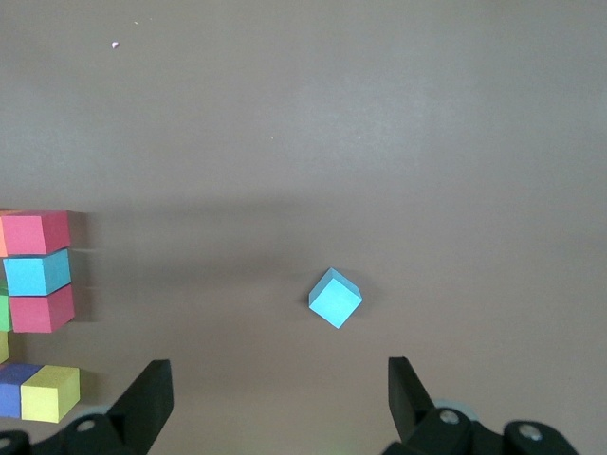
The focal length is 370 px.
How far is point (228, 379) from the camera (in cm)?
65.1
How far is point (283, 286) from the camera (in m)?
0.62
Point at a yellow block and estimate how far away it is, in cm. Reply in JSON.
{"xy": [51, 392], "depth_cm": 59.5}
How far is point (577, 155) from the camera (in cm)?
57.4
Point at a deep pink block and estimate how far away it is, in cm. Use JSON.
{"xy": [36, 315], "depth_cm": 56.5}
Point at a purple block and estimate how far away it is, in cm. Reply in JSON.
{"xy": [15, 373], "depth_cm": 61.9}
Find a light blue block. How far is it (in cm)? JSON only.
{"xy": [336, 298], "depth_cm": 56.0}
